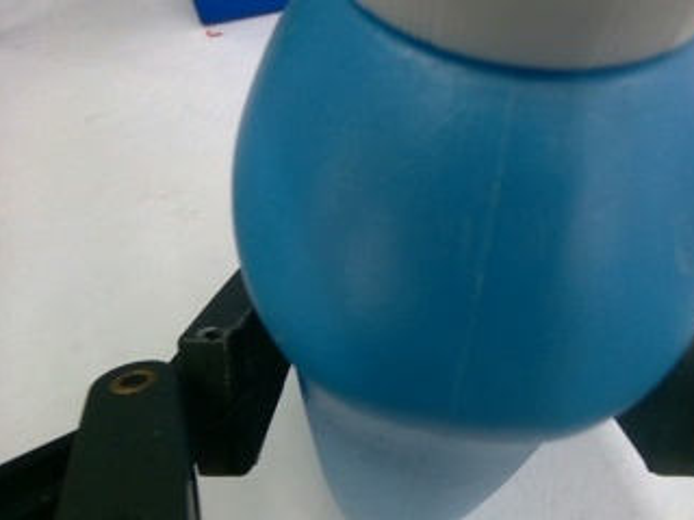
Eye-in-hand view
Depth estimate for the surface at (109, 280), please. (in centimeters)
Roughly 22.8 cm.
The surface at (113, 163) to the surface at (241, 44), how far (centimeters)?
About 12.2 cm, straight-line.
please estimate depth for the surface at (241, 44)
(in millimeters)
Its depth is about 324 mm.
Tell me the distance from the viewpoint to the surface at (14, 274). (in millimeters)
Approximately 232 mm.
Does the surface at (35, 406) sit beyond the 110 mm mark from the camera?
Yes
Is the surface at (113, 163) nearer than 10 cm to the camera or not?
No
